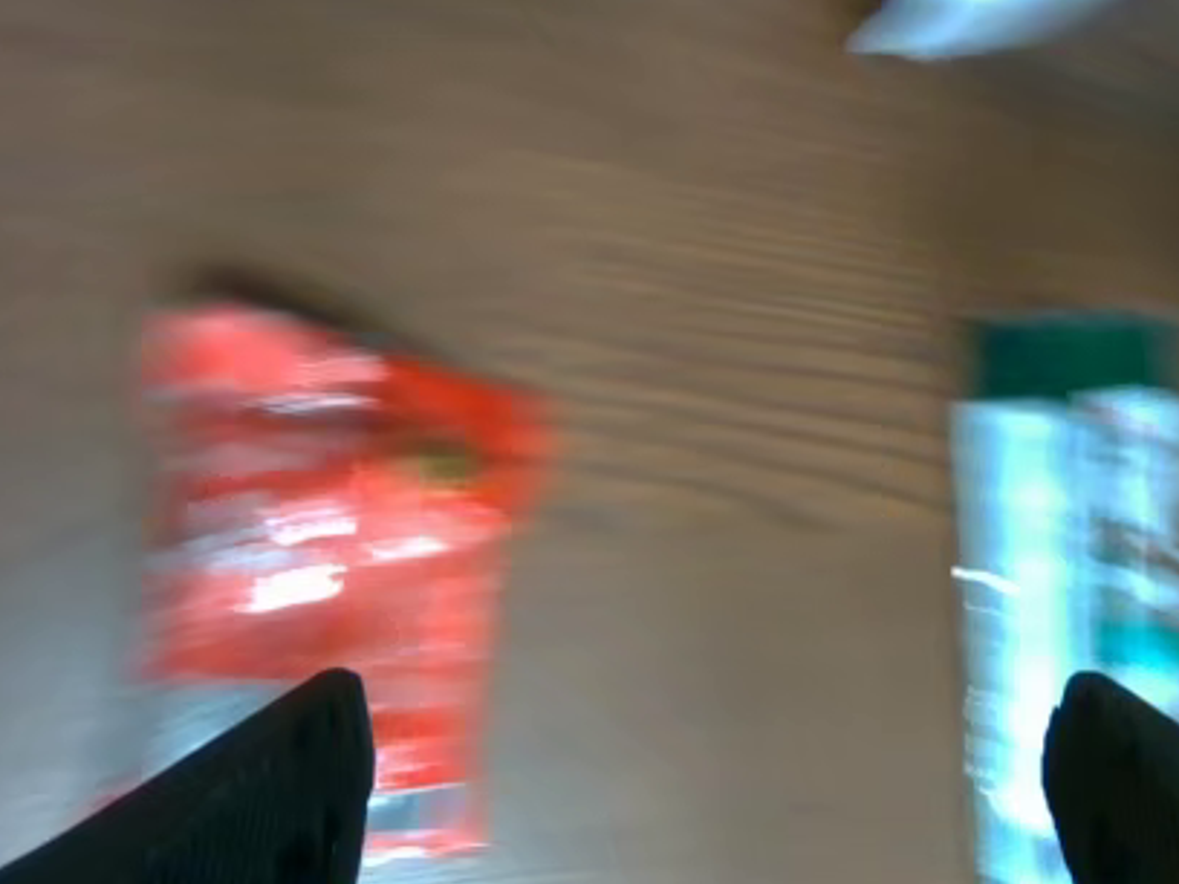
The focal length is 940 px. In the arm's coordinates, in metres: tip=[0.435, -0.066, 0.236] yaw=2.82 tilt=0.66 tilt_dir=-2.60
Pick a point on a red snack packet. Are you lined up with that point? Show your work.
Red snack packet: pixel (345, 457)
Where the gripper would land if lowered straight down: (382, 518)
Error right in the image ≈ -0.010 m
Error up in the image ≈ 0.019 m
Image right, in the arm's axes = (cos(yaw), sin(yaw)) = (cos(2.82), sin(2.82)) = (-0.949, 0.316)
Image up, in the arm's axes = (-sin(yaw), cos(yaw)) = (-0.316, -0.949)
Move = error right · image right + error up · image up = -0.010 · (-0.949, 0.316) + 0.019 · (-0.316, -0.949) = (0.003, -0.021) m
Goal = tip + move = (0.435, -0.066) + (0.003, -0.021) = (0.438, -0.087) m
Distance to move = √(0.003² + (-0.021)²) = 0.021 m
Lined up (within 0.02 m)? 0.021 ≥ 0.02, so no
